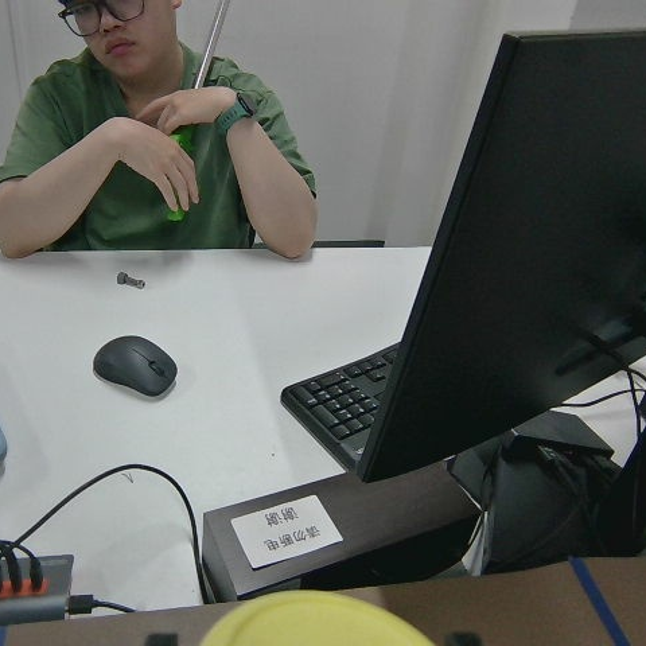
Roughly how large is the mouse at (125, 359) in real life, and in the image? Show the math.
Physical span ≈ 10.0 cm
Endpoints: (98, 350), (175, 377)
Apparent span = √((175 − 98)² + (377 − 350)²) = 82 px
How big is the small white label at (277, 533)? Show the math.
Physical span ≈ 7.7 cm
Endpoints: (241, 544), (328, 518)
Apparent span = √((328 − 241)² + (544 − 518)²) = 91 px
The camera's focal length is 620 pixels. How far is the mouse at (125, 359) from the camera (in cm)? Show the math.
Distance from the camera = focal length × physical span ÷ apparent span = 620 × 10.0 ÷ 82 = 75.6 cm
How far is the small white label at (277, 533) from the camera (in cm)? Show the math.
Distance from the camera = focal length × physical span ÷ apparent span = 620 × 7.7 ÷ 91 = 52.5 cm
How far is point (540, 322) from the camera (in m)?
0.44
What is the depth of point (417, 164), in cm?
212.3
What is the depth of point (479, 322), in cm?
39.9
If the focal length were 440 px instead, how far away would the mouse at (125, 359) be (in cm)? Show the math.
Distance from the camera = focal length × physical span ÷ apparent span = 440 × 10.0 ÷ 82 = 53.7 cm
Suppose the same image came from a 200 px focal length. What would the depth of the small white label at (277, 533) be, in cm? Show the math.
Distance from the camera = focal length × physical span ÷ apparent span = 200 × 7.7 ÷ 91 = 16.9 cm
